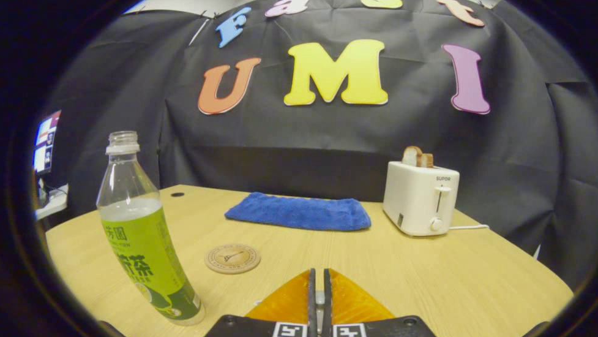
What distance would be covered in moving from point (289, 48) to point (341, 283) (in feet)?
2.822

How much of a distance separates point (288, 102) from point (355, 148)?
0.996 ft

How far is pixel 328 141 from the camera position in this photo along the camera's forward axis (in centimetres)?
61.3

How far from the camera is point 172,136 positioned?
2.860 ft

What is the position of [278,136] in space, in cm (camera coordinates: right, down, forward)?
(-7.4, -12.5, 67.0)

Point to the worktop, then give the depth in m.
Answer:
(450, 278), 0.178 m

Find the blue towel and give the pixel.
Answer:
[300, 212]

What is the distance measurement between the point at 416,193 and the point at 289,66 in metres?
0.664

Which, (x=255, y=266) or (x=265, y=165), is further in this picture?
(x=265, y=165)

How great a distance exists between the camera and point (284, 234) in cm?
38.2

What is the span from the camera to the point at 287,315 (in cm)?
7.3

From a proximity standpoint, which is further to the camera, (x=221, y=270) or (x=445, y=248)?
(x=445, y=248)

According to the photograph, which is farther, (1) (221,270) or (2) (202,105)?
(2) (202,105)

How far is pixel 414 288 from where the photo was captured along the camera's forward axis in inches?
7.15

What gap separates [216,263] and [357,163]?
1.624ft

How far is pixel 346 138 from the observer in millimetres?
595

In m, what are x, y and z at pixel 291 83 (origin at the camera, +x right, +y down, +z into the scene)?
(-0.038, -0.356, 0.661)

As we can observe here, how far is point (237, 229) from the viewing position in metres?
0.392

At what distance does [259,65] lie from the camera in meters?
0.712
